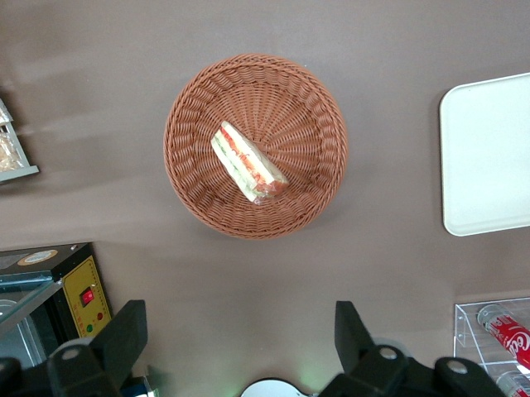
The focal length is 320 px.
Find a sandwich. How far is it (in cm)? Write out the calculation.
Pixel: (248, 164)
Edges: (231, 177), (258, 150)
Size in the image = √((258 − 231)² + (177 − 150)²) = 38 px
Physical size ≈ 5.8 cm
Distance = focal length × physical size ÷ size in the image = 320 × 5.8 ÷ 38 = 48.8 cm
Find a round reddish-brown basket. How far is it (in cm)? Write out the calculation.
Pixel: (308, 106)
Edges: (163, 146), (347, 146)
Size in the image = 347 − 163 = 184 px
Physical size ≈ 29.1 cm
Distance = focal length × physical size ÷ size in the image = 320 × 29.1 ÷ 184 = 50.6 cm
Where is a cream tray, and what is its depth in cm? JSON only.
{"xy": [488, 158], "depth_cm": 55.2}
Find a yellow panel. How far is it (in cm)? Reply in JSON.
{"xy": [84, 294], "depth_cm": 57.5}
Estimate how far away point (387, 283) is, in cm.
62.8
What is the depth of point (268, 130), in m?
0.53
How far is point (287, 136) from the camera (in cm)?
54.0
